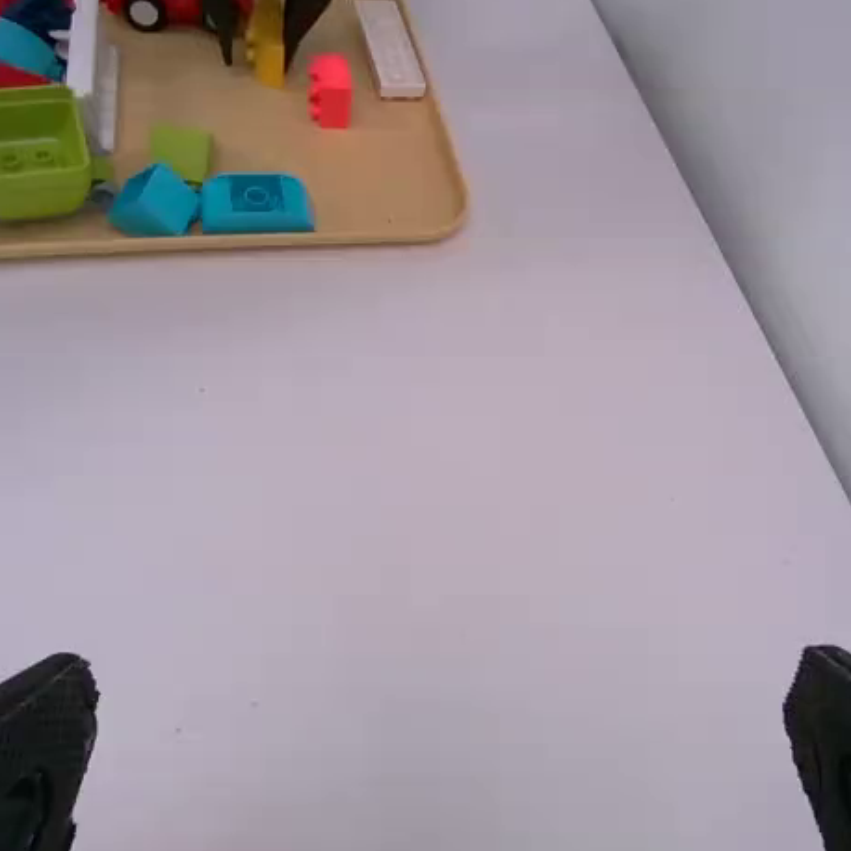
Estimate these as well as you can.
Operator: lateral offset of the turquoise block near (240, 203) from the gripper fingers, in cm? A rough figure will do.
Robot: 12 cm left
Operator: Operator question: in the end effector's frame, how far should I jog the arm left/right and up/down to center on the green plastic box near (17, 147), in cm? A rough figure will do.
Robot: 24 cm left; 4 cm up
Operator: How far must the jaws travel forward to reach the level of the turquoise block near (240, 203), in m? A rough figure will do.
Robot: about 0.36 m
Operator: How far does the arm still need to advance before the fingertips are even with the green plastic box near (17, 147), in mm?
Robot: about 351 mm
